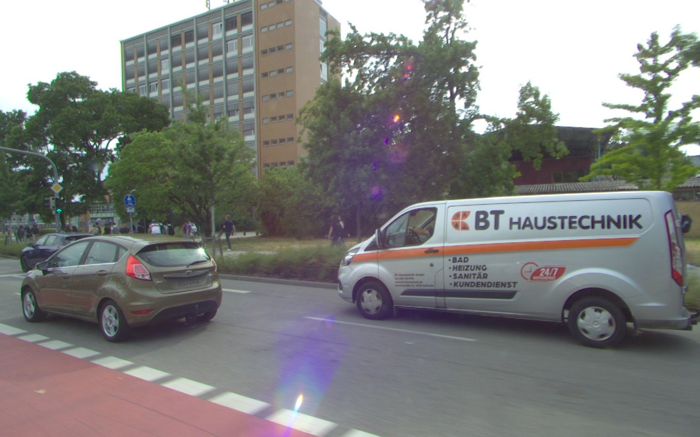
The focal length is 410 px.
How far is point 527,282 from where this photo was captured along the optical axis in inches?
222

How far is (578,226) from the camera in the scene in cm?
538

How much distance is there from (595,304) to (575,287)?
0.29 metres

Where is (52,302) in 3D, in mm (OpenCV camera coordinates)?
(-4732, 1285, 6505)

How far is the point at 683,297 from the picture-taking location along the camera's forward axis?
4.78 metres

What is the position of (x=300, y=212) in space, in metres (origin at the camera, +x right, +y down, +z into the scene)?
(-3.37, -0.42, 28.03)

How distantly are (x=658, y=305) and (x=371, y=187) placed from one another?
40.6 feet

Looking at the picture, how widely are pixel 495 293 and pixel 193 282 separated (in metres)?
4.28

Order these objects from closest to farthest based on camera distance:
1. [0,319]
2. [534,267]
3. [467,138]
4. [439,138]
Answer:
1. [534,267]
2. [0,319]
3. [439,138]
4. [467,138]

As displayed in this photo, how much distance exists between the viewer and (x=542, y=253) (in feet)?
18.2

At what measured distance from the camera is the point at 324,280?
36.4ft

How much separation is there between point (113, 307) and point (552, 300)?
19.5 feet

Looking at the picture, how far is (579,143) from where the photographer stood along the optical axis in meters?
45.1

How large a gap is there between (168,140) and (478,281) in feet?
75.8

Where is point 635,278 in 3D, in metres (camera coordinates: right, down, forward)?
(3.48, 0.71, 4.99)

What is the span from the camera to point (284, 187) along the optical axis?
2777 centimetres

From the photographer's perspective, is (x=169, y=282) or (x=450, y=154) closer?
(x=169, y=282)

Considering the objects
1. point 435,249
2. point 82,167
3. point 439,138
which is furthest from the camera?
point 82,167

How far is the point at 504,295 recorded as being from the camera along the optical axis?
578 cm

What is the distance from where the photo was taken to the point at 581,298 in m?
5.28

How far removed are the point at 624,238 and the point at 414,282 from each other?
112 inches

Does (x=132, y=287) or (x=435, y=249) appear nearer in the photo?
(x=132, y=287)
